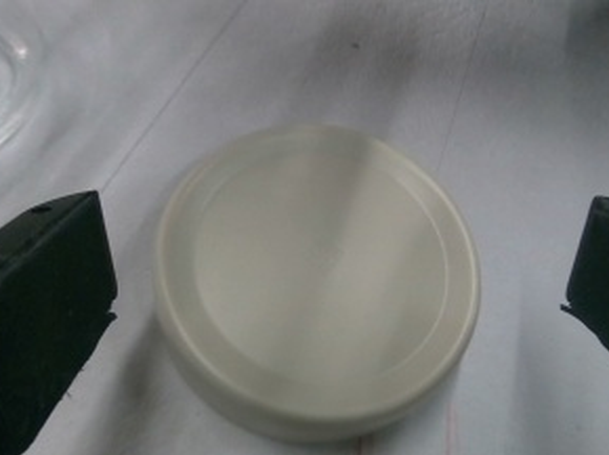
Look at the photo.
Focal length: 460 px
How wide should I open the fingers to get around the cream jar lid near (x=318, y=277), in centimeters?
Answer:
around 8 centimeters
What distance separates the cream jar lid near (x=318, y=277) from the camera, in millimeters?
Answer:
around 110 millimeters
